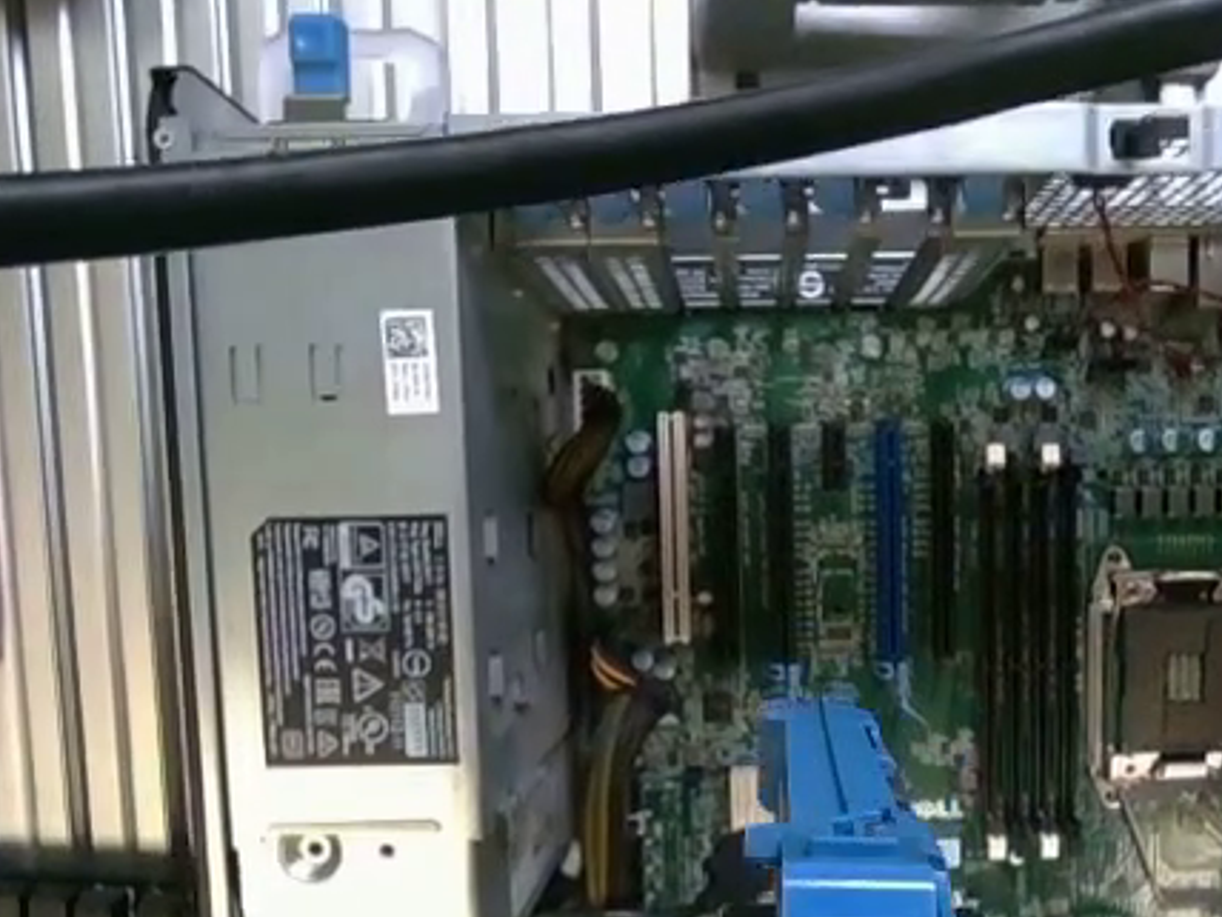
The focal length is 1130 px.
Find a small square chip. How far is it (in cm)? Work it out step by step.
Pixel: (1183, 652)
Endpoints: (1182, 756), (1191, 605)
Span in the image = √((1191 - 1182)² + (756 - 605)²) = 151 px
True span ≈ 6.0 cm
Depth = focal length · true span / span in the image = 1130 · 6.0 / 151 = 44.9 cm
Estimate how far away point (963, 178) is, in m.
0.299
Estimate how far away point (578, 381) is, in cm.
40.9
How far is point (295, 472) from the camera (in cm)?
28.5
